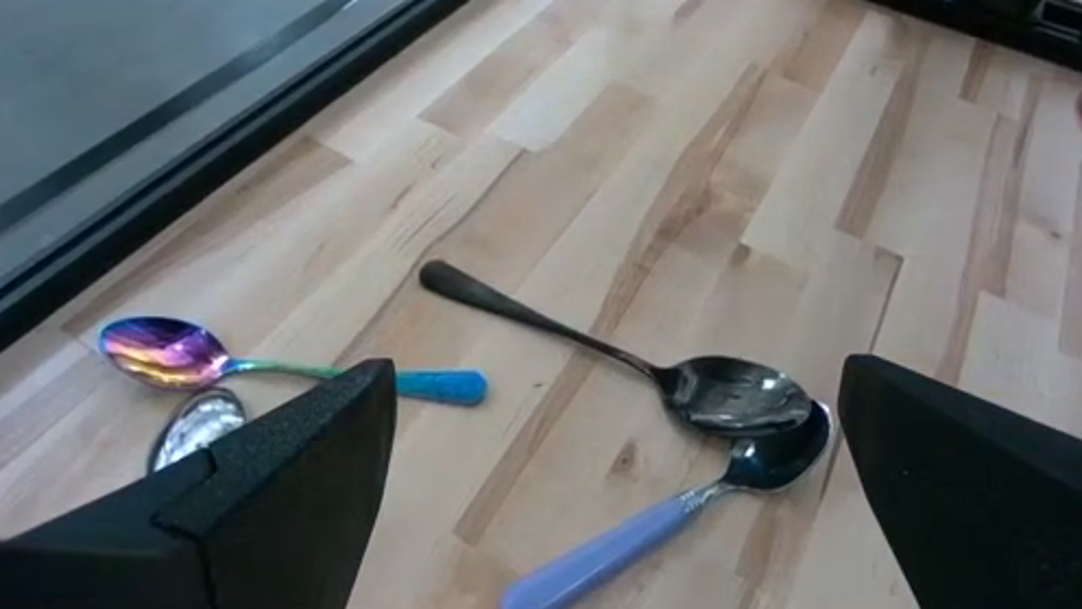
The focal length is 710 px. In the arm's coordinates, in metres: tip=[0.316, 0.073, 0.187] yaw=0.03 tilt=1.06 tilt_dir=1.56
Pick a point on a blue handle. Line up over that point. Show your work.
Blue handle: pixel (620, 533)
Spot straight below the gripper: below the image
Error right in the image ≈ 0.028 m
Error up in the image ≈ 0.047 m
Image right, in the arm's axes = (cos(yaw), sin(yaw)) = (cos(0.03), sin(0.03)) = (1.000, 0.030)
Image up, in the arm's axes = (-sin(yaw), cos(yaw)) = (-0.030, 1.000)
Move = error right × image right + error up × image up = 0.028 × (1.000, 0.030) + 0.047 × (-0.030, 1.000) = (0.027, 0.048) m
Goal = tip + move = (0.316, 0.073) + (0.027, 0.048) = (0.343, 0.121) m
Length of the move = √(0.027² + 0.048²) = 0.055 m
Lined up to begin with (within 0.02 m)? 0.055 ≥ 0.02, so no
